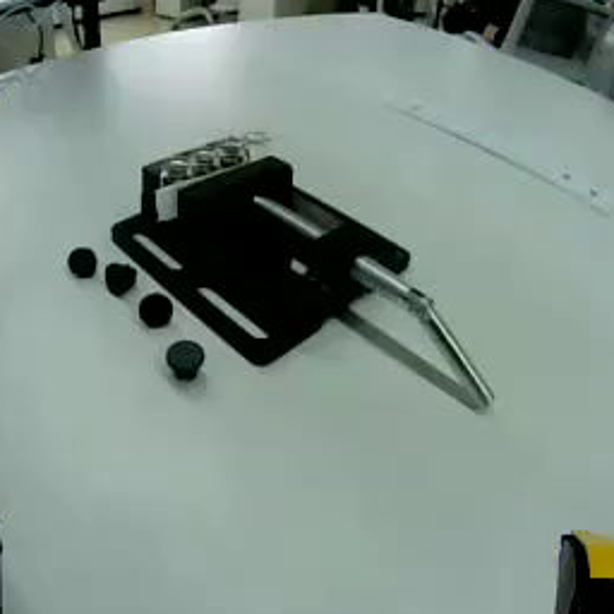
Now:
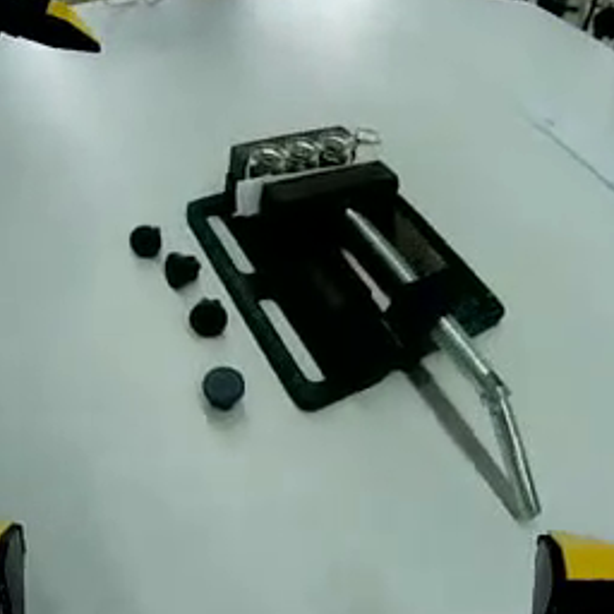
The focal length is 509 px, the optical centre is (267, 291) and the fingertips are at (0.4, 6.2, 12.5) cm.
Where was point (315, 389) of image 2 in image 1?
[264, 346]
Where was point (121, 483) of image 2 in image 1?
[99, 469]
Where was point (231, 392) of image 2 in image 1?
[193, 358]
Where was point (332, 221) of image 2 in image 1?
[245, 210]
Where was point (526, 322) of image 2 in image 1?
[432, 264]
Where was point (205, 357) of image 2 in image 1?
[161, 340]
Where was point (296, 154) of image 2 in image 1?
[200, 161]
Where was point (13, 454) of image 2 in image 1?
out of view
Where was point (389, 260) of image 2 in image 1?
[298, 225]
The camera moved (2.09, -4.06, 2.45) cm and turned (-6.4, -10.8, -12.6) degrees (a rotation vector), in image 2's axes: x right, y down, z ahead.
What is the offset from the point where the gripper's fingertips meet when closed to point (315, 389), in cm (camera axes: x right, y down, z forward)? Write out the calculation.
Same point in image 1: (264, 346)
Lens distortion: small
Without the rotation = (264, 346) rotated by (6.4, 10.8, 12.6) degrees = (354, 298)
Parallax in y = 298 - 389 = -91 px
Pixels from centre = 298 - 291 = 7 px
Depth = (focal length × move down - pixels from centre × move ahead) / parallax = (509 × (-4.06) - 7 × 2.45) / (-91) = (-2066.54 - 17.15) / (-91) = -2083.69 / (-91) = 22.9 cm
Right of the camera = (x - centre x) × depth / focal length = (315 - 267) × 22.9 / 509 = 2.2 cm
Down from the camera = (y - centre y) × depth / focal length = (389 - 291) × 22.9 / 509 = 4.4 cm
From the fingertips = (right, down, depth) - fingertips = (2.2, 4.4, 22.9) - (0.4, 6.2, 12.5) = (1.8, -1.8, 10.4) cm
Between the fingers? no
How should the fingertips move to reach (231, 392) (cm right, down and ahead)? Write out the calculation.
Same point in image 1: (193, 358)
Lens distortion: small
Without the rotation = (193, 358) rotated by (6.4, 10.8, 12.6) degrees = (283, 294)
Parallax in y = 294 - 392 = -98 px
Pixels from centre = 294 - 291 = 3 px
Depth = (focal length × move down - pixels from centre × move ahead) / parallax = (509 × (-4.06) - 3 × 2.45) / (-98) = (-2066.54 - 7.35) / (-98) = -2073.89 / (-98) = 21.2 cm
Right of the camera = (x - centre x) × depth / focal length = (231 - 267) × 21.2 / 509 = -1.5 cm
Down from the camera = (y - centre y) × depth / focal length = (392 - 291) × 21.2 / 509 = 4.2 cm
From the fingertips = (right, down, depth) - fingertips = (-1.5, 4.2, 21.2) - (0.4, 6.2, 12.5) = (-1.9, -2.0, 8.7) cm
Between the fingers? no
